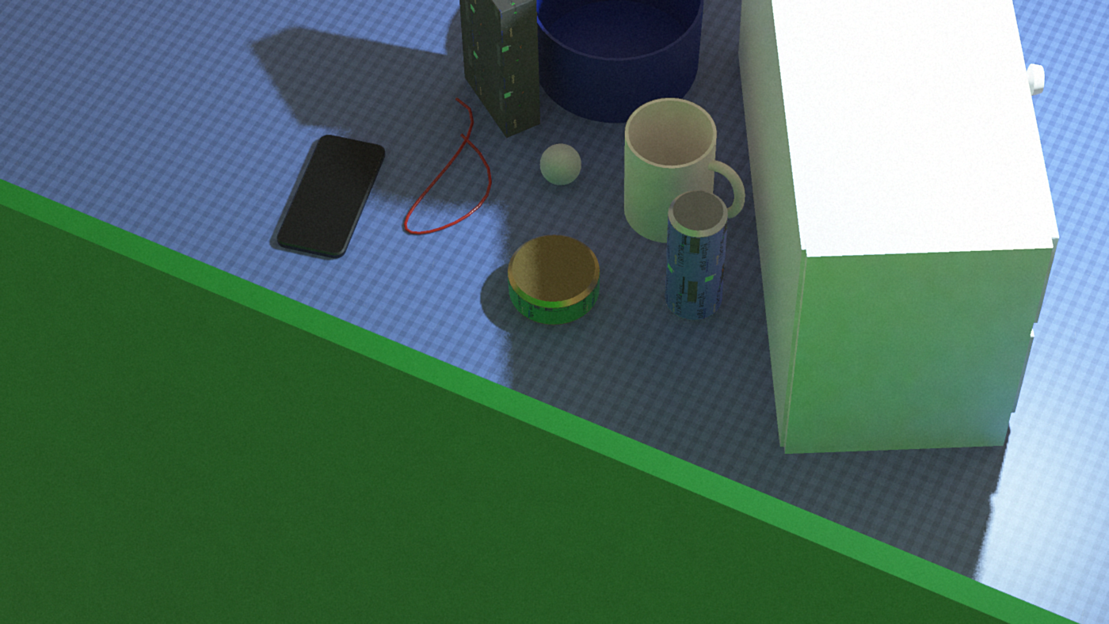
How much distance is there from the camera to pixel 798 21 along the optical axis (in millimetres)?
2055

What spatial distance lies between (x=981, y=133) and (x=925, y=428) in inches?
11.28

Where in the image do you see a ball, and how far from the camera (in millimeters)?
(560, 164), 2296 millimeters

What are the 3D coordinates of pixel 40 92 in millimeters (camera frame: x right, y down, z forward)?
(-514, -220, 2407)

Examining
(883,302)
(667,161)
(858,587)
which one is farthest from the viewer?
(667,161)

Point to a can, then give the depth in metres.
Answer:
(554,279), 2.216 metres

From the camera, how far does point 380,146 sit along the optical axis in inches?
92.43

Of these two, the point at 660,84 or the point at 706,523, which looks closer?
the point at 706,523

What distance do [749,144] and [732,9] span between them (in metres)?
0.193

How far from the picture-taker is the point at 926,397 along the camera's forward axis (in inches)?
81.77

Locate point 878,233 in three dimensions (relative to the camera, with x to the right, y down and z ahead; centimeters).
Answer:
(25.8, -6.3, 192.0)

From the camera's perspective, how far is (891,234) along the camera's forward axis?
1.919 metres

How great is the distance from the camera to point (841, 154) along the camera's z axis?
6.457ft

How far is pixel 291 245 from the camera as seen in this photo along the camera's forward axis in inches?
89.74

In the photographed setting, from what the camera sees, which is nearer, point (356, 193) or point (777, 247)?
point (777, 247)

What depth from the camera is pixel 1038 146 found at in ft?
6.538

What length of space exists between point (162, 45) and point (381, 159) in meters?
0.279

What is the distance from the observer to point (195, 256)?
2.283 metres

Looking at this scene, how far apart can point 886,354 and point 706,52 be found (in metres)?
0.516
